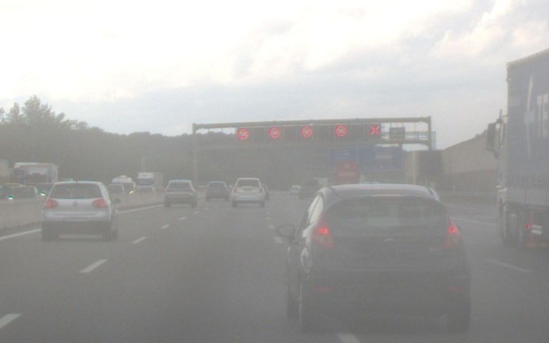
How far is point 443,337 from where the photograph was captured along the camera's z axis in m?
22.2

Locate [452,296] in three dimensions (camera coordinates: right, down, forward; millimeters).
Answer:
(1596, 1116, 20991)

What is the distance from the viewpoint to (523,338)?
22223 mm

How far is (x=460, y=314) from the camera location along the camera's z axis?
20957 mm

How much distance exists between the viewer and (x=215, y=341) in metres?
21.7

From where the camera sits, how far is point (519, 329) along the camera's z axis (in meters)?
23.6

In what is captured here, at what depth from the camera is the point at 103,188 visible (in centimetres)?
5549

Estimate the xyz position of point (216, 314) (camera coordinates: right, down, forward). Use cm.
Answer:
(-64, 157, 2585)

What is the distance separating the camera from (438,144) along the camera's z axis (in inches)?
832

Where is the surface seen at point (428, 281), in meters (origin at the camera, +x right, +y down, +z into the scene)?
(1.39, 0.98, 20.95)

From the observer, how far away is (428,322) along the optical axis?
844 inches

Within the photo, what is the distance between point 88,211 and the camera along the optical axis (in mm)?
55387

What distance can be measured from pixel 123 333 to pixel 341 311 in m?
2.78
